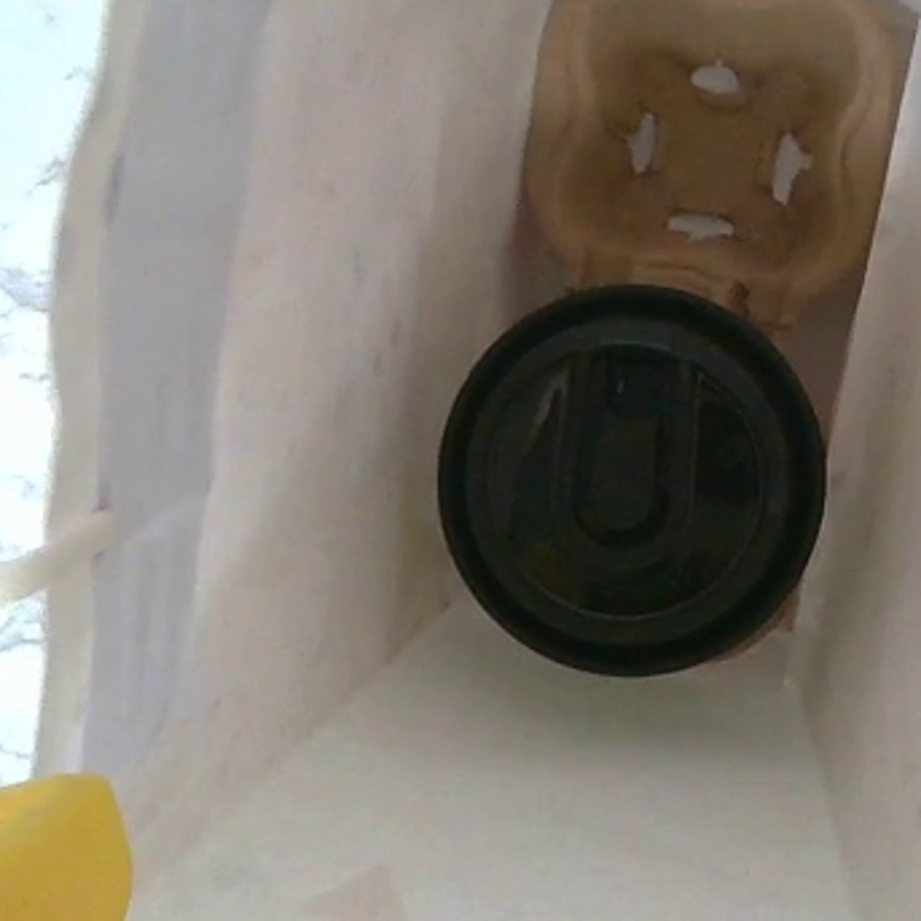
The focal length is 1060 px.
How much more must the gripper move forward for its fingers to be level with the bag @ (422,844)? Use millimeters. Answer in JSON.
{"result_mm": 64}
To get my fingers lined up with the lid, which way and how far do I move sideways? Use millimeters. Answer in JSON. Use signs: + is left.
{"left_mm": -5}
wrist view, fingers at the bag @ (422,844), up or down? Answer in JSON.
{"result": "down"}
Relative to the hand, does the bag @ (422,844) fall on the left or right? Answer in JSON.
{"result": "left"}
What's the forward offset of the lid from the fingertips along the tool axis? Use millimeters. Answer in JSON.
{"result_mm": 134}
